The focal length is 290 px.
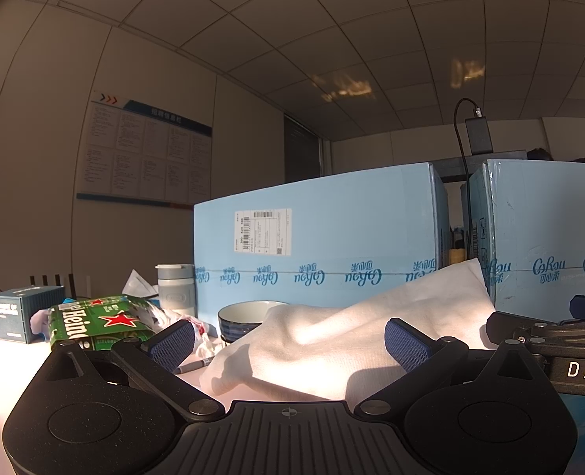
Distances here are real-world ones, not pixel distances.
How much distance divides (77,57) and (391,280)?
86.83 inches

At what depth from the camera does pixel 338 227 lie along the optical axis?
36.6cm

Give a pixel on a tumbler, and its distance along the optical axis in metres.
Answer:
[176,290], 0.516 metres

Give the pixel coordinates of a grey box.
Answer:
(22, 314)

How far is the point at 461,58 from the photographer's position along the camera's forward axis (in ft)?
6.622

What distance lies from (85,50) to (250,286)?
209.2 centimetres

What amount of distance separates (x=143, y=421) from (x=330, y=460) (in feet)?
0.132

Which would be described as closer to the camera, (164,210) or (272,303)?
(272,303)

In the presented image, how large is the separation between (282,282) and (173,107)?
2126mm

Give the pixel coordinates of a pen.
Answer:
(195, 367)

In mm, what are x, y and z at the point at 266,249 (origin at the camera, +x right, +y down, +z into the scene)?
(-38, 19, 439)

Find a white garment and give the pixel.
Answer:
(348, 333)

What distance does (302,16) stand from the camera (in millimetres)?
1714

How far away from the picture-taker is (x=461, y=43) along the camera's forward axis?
180.1cm

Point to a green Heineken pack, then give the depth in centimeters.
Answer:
(93,321), 33.4 centimeters

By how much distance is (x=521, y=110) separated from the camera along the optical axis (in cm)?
265.6

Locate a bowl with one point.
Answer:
(246, 317)

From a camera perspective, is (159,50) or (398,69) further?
(398,69)

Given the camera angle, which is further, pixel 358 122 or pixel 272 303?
pixel 358 122

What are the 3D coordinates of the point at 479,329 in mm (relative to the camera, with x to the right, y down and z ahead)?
(111, 53, 142)

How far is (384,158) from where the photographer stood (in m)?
3.893

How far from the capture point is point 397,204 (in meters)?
0.319

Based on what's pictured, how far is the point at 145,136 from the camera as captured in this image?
1798 mm
